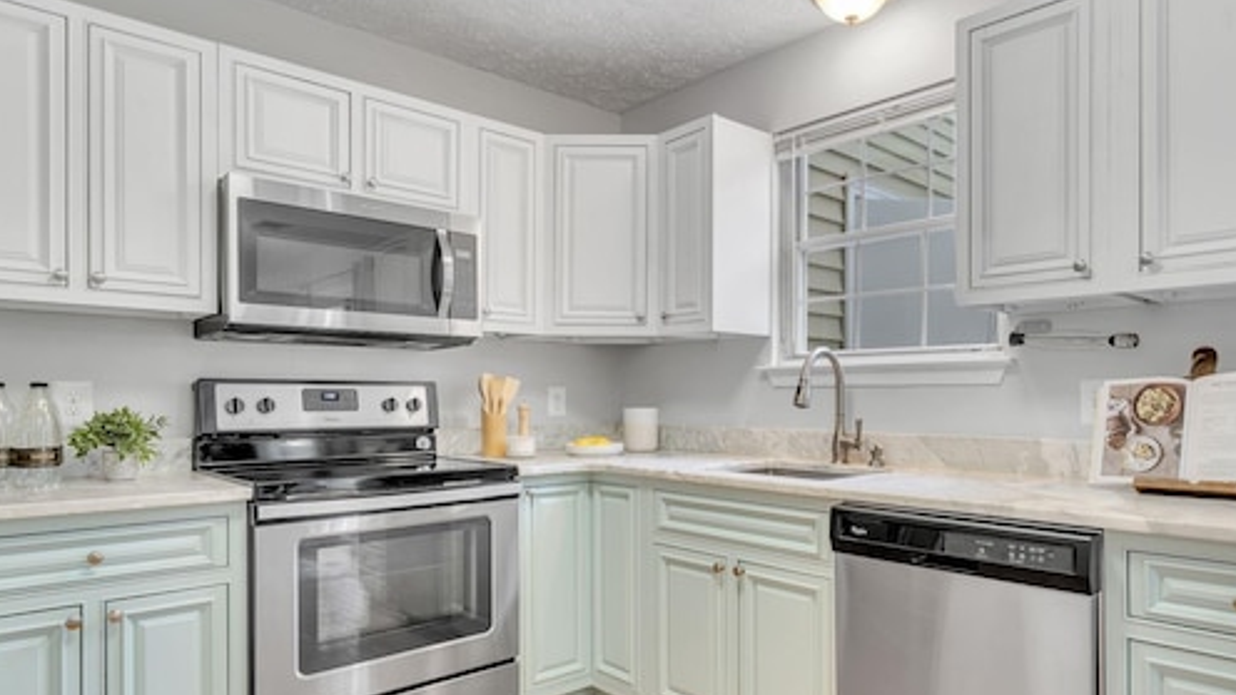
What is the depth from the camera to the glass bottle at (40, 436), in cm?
214.6
